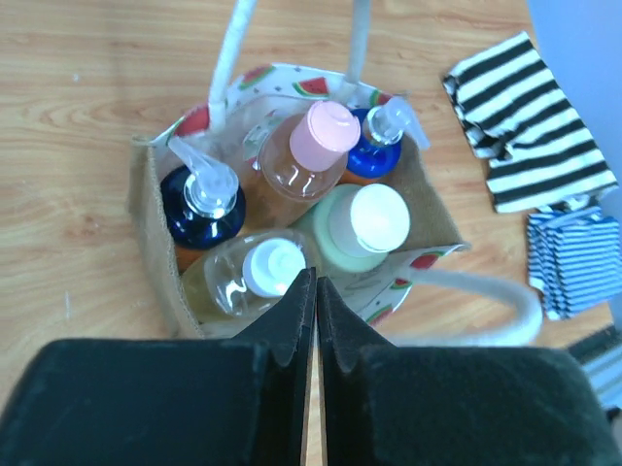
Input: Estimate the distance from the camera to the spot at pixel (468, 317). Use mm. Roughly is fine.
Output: It's roughly 480 mm from the lens.
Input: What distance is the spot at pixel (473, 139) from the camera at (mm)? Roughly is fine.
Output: 523 mm from the camera.
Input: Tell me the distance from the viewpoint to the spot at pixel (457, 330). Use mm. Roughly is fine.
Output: About 470 mm.
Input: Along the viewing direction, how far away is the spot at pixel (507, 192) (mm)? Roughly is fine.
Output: Estimated at 536 mm.
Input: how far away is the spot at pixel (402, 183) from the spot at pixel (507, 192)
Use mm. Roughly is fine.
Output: About 299 mm.
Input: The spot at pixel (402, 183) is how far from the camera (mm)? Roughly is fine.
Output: 314 mm.
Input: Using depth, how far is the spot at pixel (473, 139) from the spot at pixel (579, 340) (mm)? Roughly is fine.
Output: Close to 347 mm.
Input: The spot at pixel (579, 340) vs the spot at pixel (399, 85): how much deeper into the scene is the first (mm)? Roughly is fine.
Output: About 78 mm.
